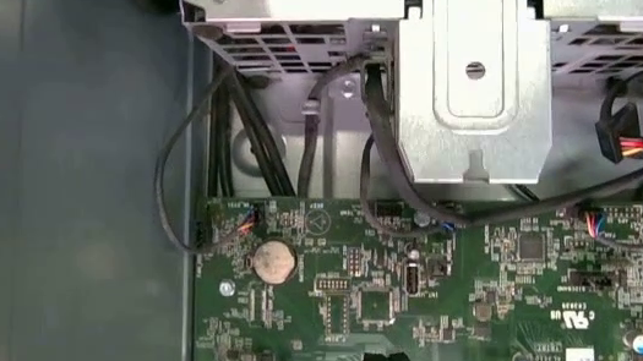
Can you tell me whether the green board or the silver drive bracket is closer to the camera?
=> the silver drive bracket
How much jaw opening does the round battery require?
=> approx. 2.0 cm
how far apart the round battery at (273, 261) and the green board at (353, 315)
=> approx. 4.6 cm
What's the distance to the round battery from the camera position?
=> approx. 23.0 cm
